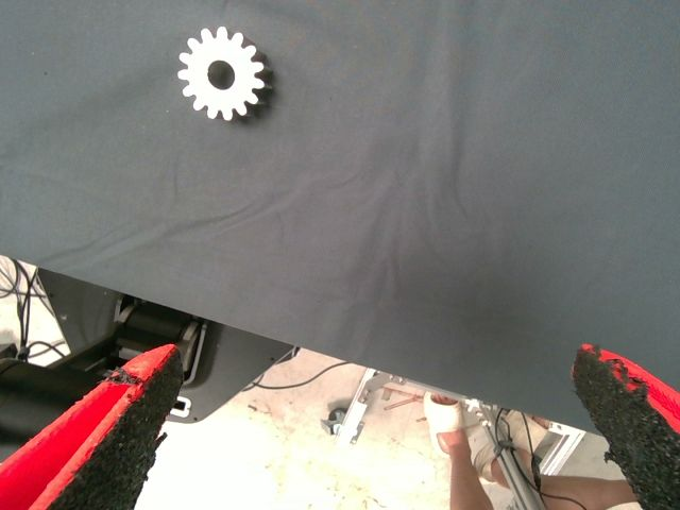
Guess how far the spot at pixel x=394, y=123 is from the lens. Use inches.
~11.1 inches

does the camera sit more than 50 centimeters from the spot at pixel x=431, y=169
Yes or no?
No

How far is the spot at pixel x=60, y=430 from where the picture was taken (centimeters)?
~6.7 centimeters

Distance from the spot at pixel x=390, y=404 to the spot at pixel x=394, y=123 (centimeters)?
~131.4 centimeters

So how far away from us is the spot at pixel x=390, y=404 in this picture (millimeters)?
~1428 millimeters

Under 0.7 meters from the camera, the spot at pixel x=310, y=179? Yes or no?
Yes

